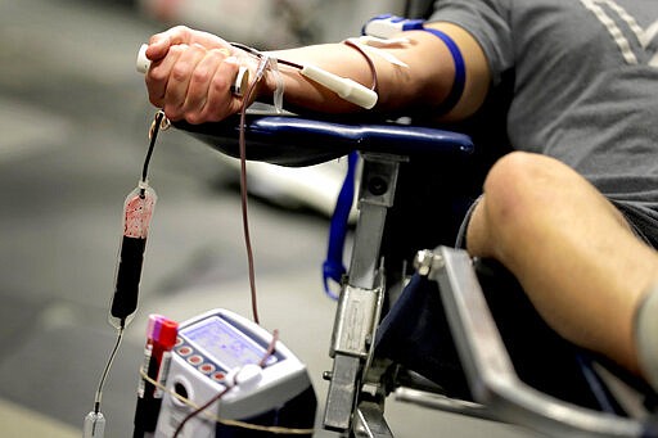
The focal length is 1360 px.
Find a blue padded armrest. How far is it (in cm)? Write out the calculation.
Location: (324, 138)
Endpoints: (175, 125), (471, 143)
Span in pixels = √((471 - 175)² + (143 - 125)²) = 297 px
Real span ≈ 32.0 cm
Distance from the camera = focal length · real span / span in pixels = 1360 · 32.0 / 297 = 146.5 cm
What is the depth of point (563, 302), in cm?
128.3
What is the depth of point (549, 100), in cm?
182.2
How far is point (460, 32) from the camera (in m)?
1.798
